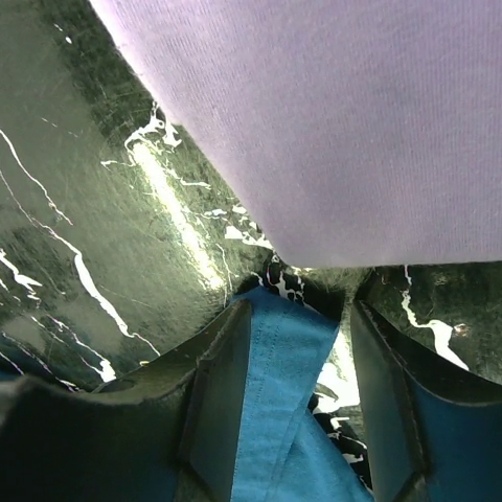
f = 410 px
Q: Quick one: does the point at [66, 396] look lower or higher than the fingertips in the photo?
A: lower
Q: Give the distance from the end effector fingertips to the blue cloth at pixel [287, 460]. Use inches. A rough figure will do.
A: 4 in
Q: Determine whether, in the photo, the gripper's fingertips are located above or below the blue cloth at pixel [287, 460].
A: above
